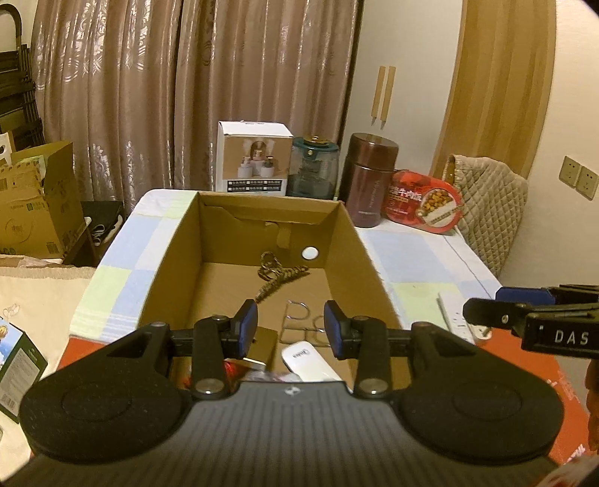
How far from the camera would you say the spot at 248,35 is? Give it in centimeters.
~111.0 cm
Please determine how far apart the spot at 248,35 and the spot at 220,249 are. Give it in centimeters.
~122.4 cm
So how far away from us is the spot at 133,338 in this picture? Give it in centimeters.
~8.0 cm
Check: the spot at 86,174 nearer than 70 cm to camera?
nope
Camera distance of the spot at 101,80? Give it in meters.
~1.033 m
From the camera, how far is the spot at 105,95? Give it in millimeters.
~1094 mm
